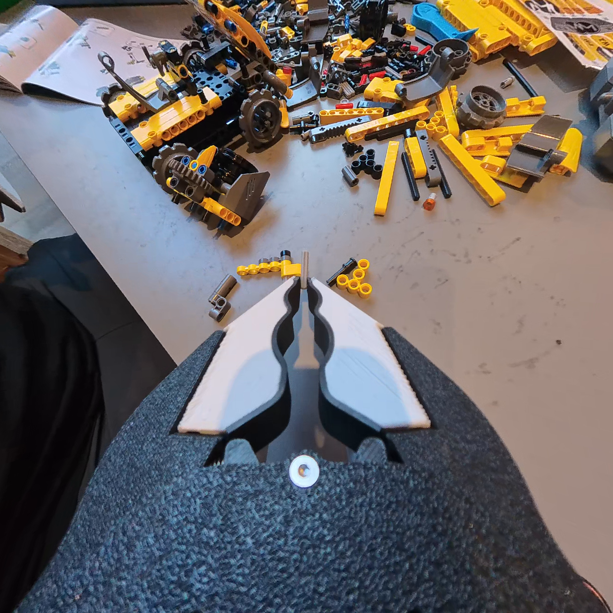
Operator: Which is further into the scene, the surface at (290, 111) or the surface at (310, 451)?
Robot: The surface at (290, 111)
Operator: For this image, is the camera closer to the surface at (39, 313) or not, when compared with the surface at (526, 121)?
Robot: No
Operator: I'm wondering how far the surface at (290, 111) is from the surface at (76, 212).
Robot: Approximately 8.6 inches
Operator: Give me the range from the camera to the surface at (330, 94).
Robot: Approximately 9.6 inches
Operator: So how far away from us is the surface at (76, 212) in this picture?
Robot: Approximately 9.2 inches
